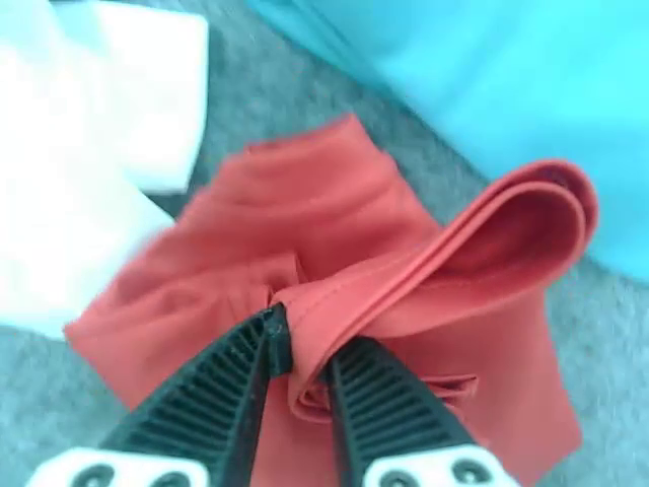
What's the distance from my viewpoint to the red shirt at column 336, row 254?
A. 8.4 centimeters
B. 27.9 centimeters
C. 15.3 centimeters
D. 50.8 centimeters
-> C
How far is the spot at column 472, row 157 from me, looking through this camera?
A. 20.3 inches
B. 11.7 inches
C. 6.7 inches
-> C
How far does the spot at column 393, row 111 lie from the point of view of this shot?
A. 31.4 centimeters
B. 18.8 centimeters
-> B
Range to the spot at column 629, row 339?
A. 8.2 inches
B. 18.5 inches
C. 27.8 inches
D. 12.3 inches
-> A
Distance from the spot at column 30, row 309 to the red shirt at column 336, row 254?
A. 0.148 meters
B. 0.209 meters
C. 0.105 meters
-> C
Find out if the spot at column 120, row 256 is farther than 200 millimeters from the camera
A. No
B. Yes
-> A
